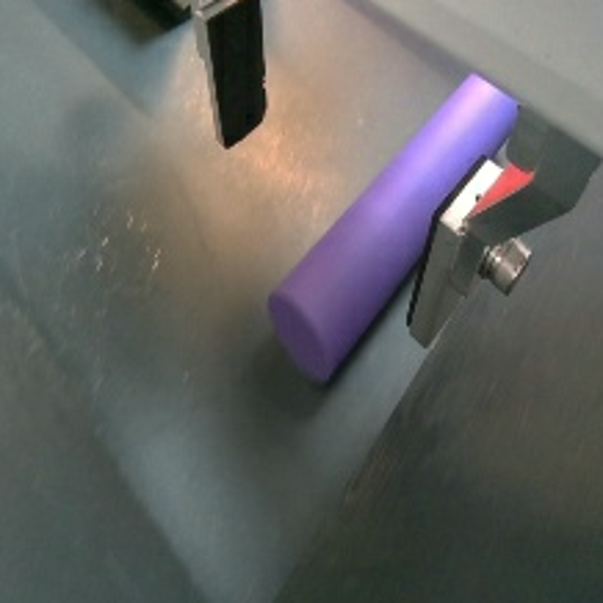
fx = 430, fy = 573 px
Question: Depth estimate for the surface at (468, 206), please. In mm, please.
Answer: 106 millimeters

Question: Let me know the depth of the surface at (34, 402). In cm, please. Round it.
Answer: 14 centimeters

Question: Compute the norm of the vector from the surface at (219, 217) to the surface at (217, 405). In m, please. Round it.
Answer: 0.07 meters

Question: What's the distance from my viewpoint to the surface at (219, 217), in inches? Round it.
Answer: 8 inches

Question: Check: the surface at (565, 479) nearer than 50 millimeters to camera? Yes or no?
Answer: no

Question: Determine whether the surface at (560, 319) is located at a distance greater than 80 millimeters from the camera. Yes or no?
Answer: yes

